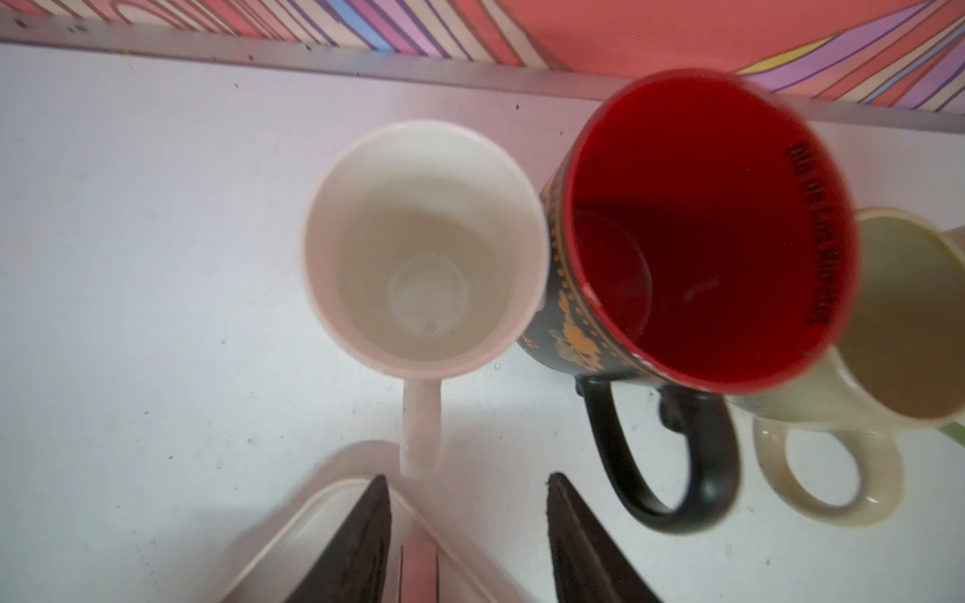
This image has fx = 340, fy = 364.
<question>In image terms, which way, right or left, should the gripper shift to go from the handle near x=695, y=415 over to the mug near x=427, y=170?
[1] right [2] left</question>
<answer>2</answer>
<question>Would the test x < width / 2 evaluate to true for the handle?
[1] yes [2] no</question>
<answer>2</answer>
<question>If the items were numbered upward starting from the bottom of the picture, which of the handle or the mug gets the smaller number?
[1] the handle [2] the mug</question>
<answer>1</answer>
